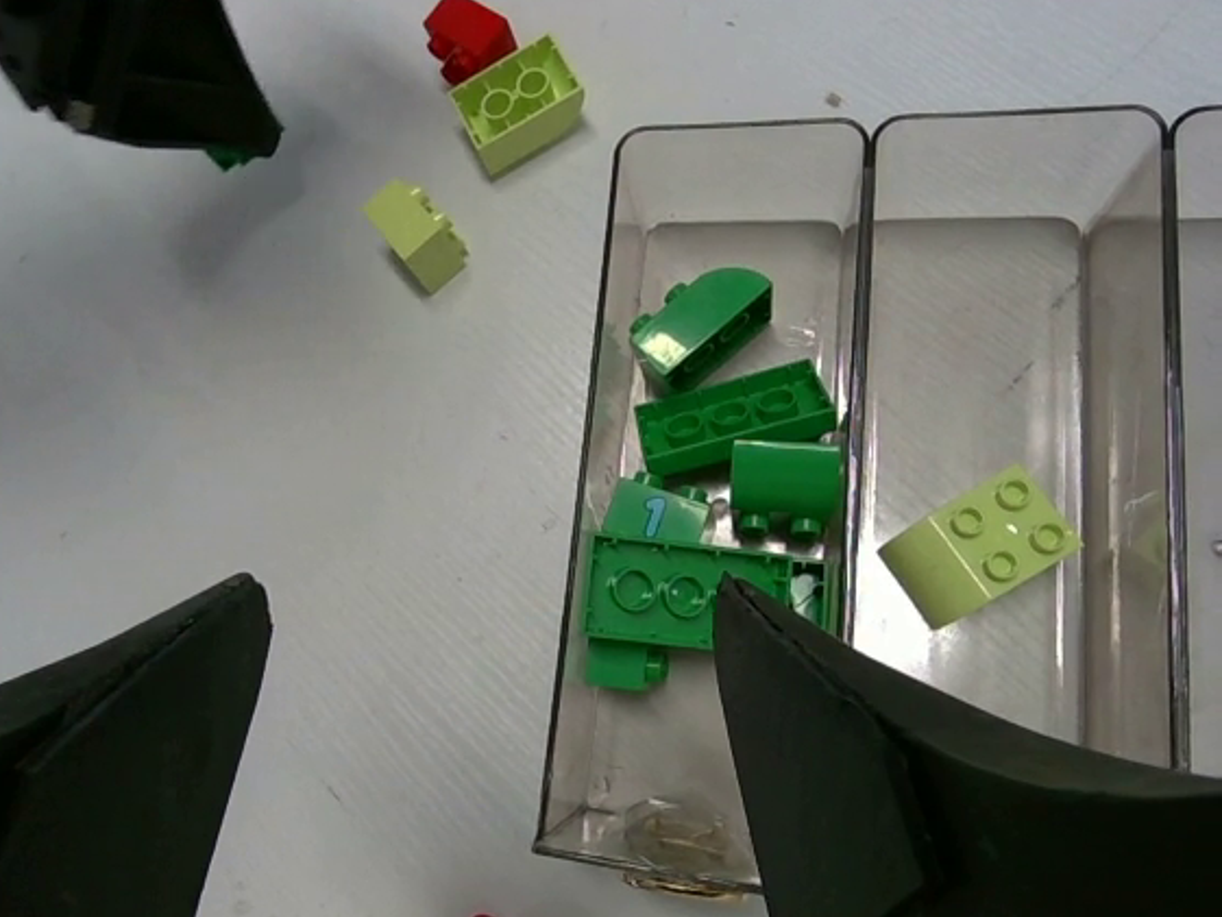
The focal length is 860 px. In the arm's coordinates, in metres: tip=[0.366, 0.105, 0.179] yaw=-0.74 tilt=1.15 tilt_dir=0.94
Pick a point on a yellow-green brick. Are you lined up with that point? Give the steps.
Yellow-green brick: pixel (521, 103)
Going straight down, the gripper lands at: (599, 651)
Error right in the picture ≈ -0.031 m
Error up in the picture ≈ 0.218 m
Picture right, in the arm's axes = (cos(yaw), sin(yaw)) = (cos(-0.74), sin(-0.74)) = (0.738, -0.674)
Picture up, in the arm's axes = (-sin(yaw), cos(yaw)) = (0.674, 0.738)
Move = error right × picture right + error up × picture up = -0.031 × (0.738, -0.674) + 0.218 × (0.674, 0.738) = (0.124, 0.182) m
Target = tip + move = (0.366, 0.105) + (0.124, 0.182) = (0.490, 0.287) m
Length of the move = √(0.124² + 0.182²) = 0.220 m
Lined up (within 0.02 m)? 0.220 ≥ 0.02, so no
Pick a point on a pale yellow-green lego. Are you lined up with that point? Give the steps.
Pale yellow-green lego: pixel (417, 229)
Going straight down, the gripper lands at: (599, 651)
Error right in the picture ≈ -0.068 m
Error up in the picture ≈ 0.160 m
Picture right, in the arm's axes = (cos(yaw), sin(yaw)) = (cos(-0.74), sin(-0.74)) = (0.738, -0.674)
Picture up, in the arm's axes = (-sin(yaw), cos(yaw)) = (0.674, 0.738)
Move = error right × picture right + error up × picture up = -0.068 × (0.738, -0.674) + 0.160 × (0.674, 0.738) = (0.058, 0.164) m
Target = tip + move = (0.366, 0.105) + (0.058, 0.164) = (0.424, 0.269) m
Length of the move = √(0.058² + 0.164²) = 0.174 m
Lined up (within 0.02 m)? 0.174 ≥ 0.02, so no
